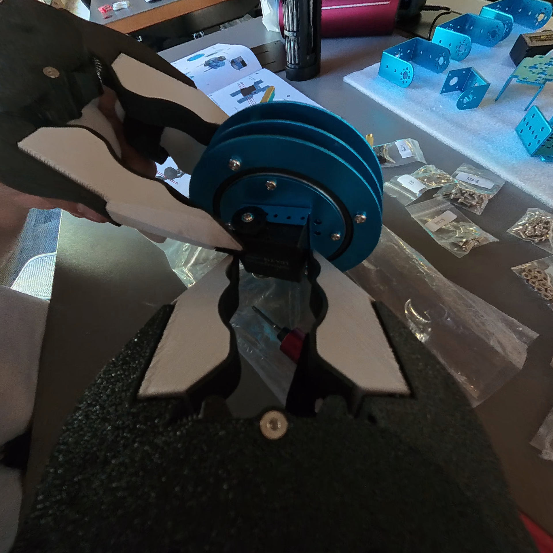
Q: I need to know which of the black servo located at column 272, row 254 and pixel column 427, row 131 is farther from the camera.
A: pixel column 427, row 131
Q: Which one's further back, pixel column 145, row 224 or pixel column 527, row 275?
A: pixel column 527, row 275
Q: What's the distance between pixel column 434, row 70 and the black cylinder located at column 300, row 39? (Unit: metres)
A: 0.190
